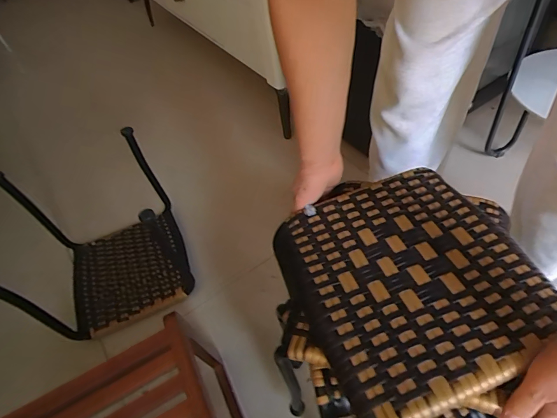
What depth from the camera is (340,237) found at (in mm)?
461

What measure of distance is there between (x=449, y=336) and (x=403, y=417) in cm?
9.2

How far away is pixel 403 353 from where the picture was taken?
0.349 meters

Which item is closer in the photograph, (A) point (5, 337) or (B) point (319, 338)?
(B) point (319, 338)

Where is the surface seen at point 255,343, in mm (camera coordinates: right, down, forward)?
(-48, 292, 785)

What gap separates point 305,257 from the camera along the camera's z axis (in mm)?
453

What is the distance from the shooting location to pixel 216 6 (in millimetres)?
1452

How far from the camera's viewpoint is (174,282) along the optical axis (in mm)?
881

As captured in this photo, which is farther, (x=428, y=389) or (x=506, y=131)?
(x=506, y=131)

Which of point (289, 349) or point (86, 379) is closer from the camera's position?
point (289, 349)

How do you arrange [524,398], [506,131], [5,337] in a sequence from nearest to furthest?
[524,398] → [5,337] → [506,131]

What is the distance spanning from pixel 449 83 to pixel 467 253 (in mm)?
269

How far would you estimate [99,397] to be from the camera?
48.3 centimetres

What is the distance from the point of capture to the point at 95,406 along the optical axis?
1.570 ft

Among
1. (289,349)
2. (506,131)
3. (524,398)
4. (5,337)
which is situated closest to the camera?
(524,398)

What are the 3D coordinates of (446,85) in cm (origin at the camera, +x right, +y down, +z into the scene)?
(25.6, -18.7, 52.4)

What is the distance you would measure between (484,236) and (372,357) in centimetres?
20.8

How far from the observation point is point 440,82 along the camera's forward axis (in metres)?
0.516

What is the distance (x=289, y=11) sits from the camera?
33.3cm

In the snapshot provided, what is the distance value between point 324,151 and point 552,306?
30.8 cm

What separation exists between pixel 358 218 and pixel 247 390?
1.531 feet

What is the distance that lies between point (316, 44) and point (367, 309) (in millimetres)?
286

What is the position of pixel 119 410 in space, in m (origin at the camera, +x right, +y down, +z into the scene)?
(-0.200, 0.256, 0.470)
